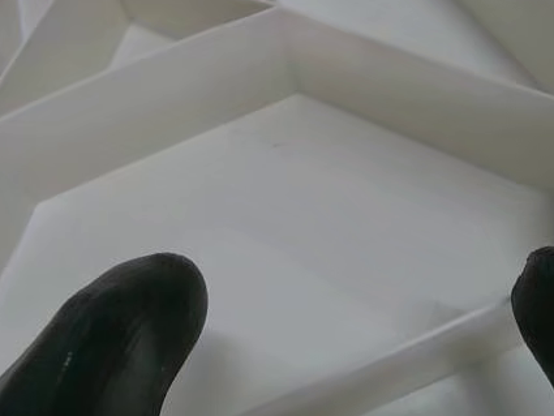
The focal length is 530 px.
### What's the distance to the spot at pixel [492, 43] from the camera position? A rough figure will do.
171 millimeters.

### i need the depth for the spot at pixel [308, 90]
A rough figure will do.
178 millimeters.

### Tell me the distance from the viewpoint to the spot at pixel [114, 74]. A rough figure will do.
169 millimeters.

